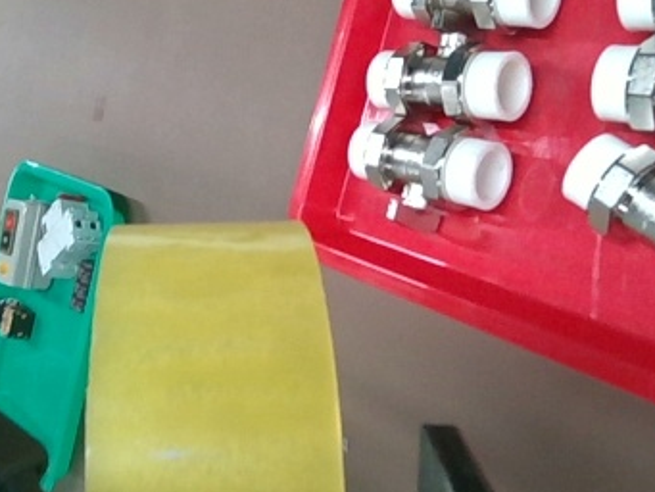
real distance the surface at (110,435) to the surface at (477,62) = 35.5 cm
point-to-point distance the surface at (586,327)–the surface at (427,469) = 29.6 cm
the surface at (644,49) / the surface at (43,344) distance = 68.9 cm
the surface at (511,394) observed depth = 45.6 cm
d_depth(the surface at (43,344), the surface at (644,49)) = 45.3 cm
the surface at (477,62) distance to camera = 43.8 cm
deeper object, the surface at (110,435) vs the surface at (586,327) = The surface at (586,327)
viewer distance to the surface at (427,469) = 14.6 cm
